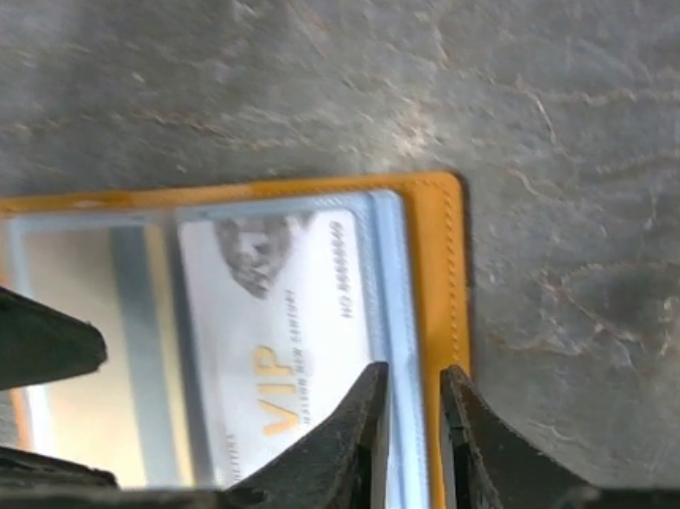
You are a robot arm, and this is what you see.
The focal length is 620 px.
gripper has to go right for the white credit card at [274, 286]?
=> No
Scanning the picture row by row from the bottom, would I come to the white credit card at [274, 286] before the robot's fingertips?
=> No
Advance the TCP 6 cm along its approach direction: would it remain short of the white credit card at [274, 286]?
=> No
